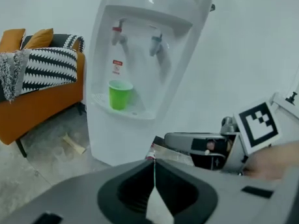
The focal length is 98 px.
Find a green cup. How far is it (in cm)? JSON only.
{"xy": [120, 95], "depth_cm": 26.0}
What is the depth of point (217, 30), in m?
0.384
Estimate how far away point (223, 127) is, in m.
0.161
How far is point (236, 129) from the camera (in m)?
0.123
